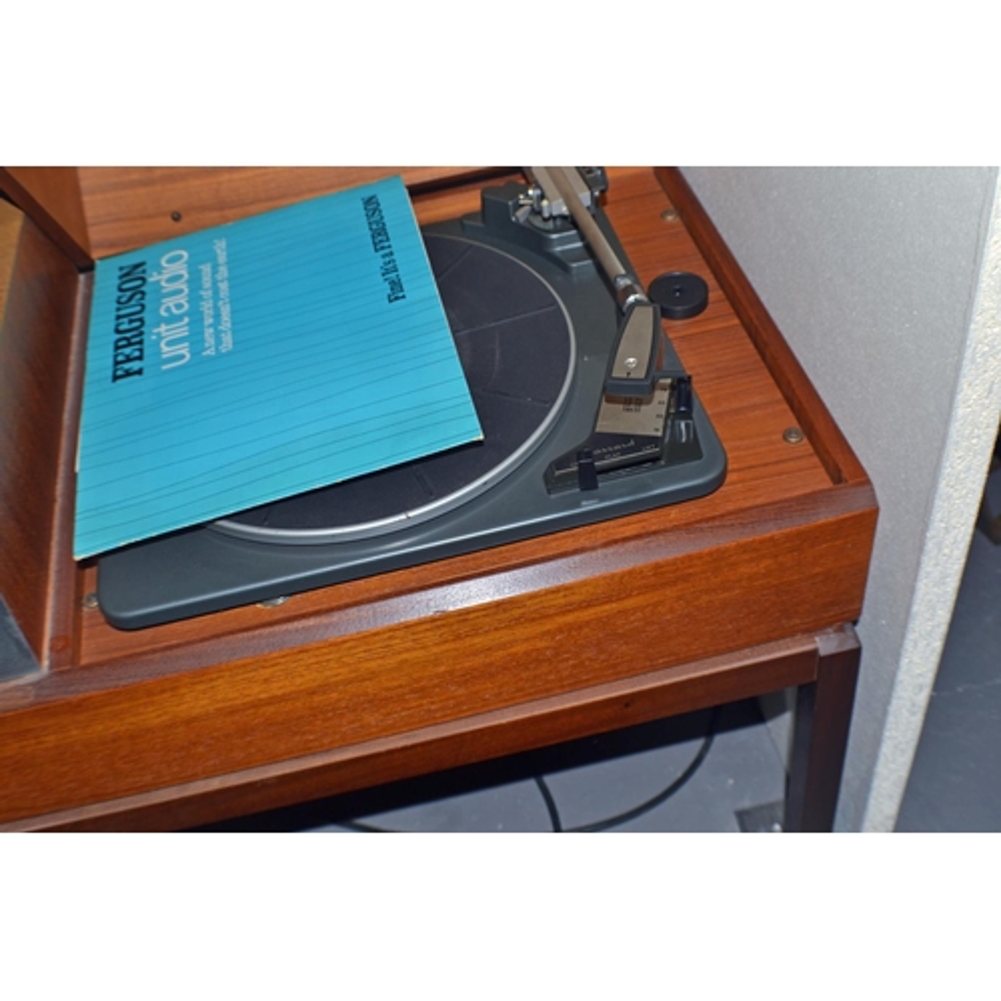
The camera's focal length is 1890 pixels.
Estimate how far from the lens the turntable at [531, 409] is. 117.4cm
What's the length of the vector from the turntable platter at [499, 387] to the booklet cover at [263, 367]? 15.0cm
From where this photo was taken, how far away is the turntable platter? 119.3cm
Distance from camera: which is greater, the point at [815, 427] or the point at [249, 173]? the point at [249, 173]
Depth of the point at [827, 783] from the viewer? 133.9cm
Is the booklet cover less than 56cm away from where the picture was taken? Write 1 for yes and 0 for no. 0
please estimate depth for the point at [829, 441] 118.0cm
